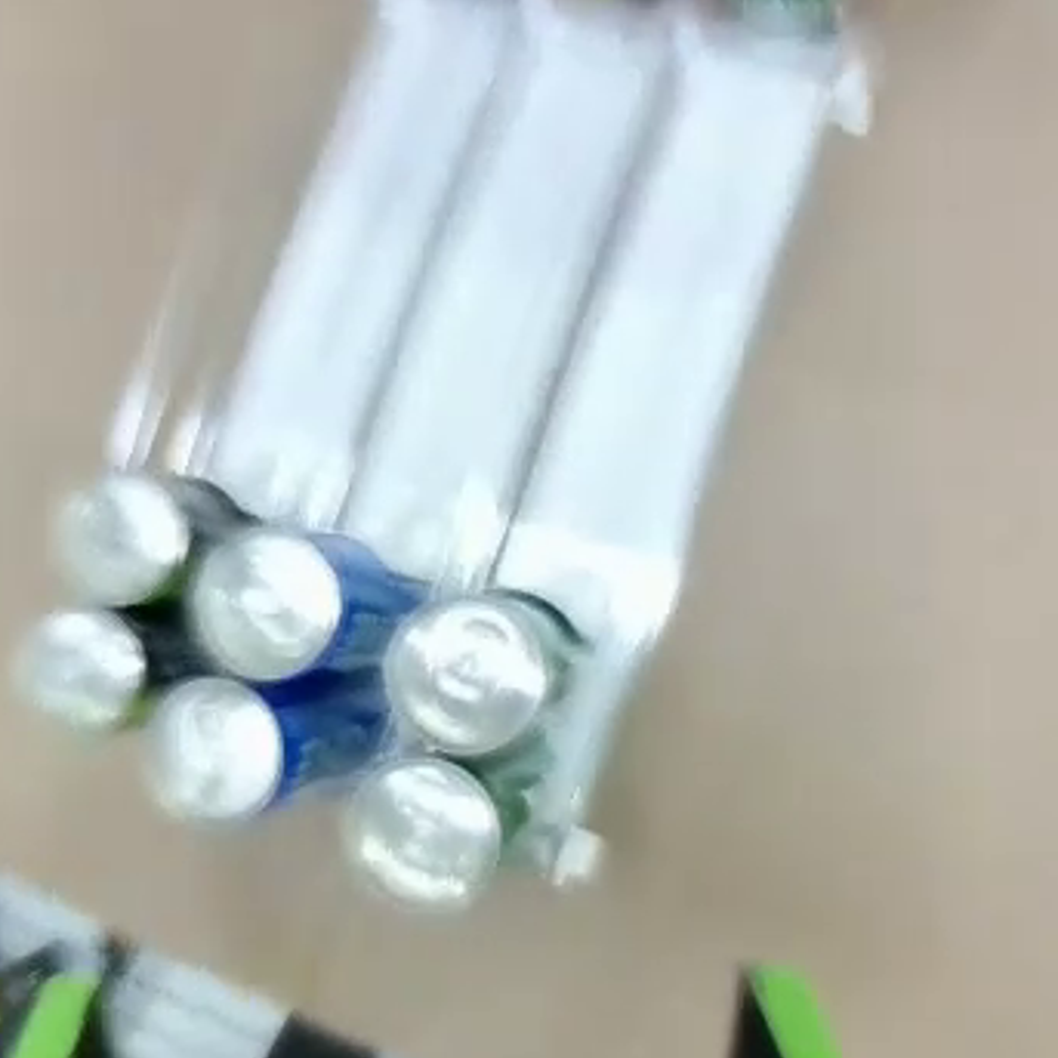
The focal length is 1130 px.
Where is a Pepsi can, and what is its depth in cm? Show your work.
Position in the image: (232, 751)
Edges: (266, 692), (266, 809)
Apparent size = 809 - 692 = 117 px
Physical size: about 3.9 cm
Depth = focal length * physical size / apparent size = 1130 * 3.9 / 117 = 37.7 cm
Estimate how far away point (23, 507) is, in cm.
55.4
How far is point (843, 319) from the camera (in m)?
0.45
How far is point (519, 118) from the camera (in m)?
0.48
